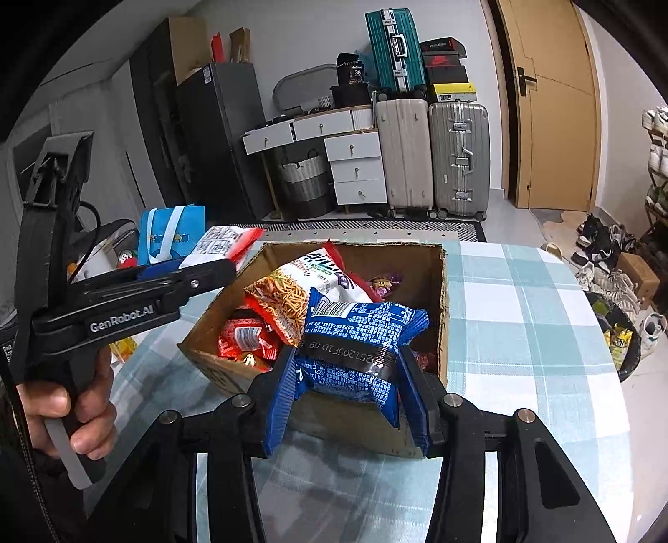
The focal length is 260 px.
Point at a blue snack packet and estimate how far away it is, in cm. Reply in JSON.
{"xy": [346, 353], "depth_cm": 11.1}
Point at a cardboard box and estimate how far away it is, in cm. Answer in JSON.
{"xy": [321, 415], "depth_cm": 15.9}
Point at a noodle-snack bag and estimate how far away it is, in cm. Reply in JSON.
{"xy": [279, 296], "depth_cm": 19.5}
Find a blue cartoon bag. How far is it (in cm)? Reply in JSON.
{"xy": [170, 232], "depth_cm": 49.5}
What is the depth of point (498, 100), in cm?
132.9
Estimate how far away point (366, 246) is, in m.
0.253
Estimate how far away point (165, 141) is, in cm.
189.5
